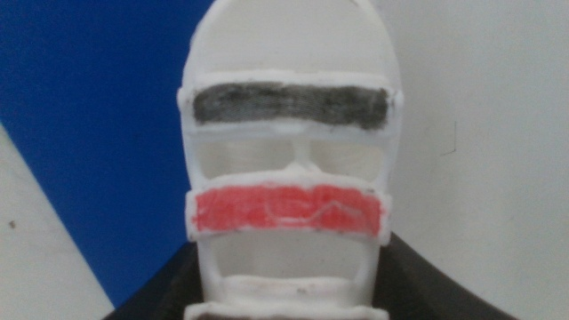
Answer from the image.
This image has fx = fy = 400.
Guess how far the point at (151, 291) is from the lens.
Around 8.7 centimeters
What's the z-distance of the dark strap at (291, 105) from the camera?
Around 9.3 centimeters
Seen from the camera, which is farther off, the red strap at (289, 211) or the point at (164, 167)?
The point at (164, 167)
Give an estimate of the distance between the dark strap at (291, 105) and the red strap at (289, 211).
Around 2.4 centimeters
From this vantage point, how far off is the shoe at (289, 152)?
Around 9.6 centimeters
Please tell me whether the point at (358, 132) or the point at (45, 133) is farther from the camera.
The point at (45, 133)
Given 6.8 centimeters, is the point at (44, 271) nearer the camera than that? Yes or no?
No
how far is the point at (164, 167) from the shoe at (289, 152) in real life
Around 7.5 centimeters
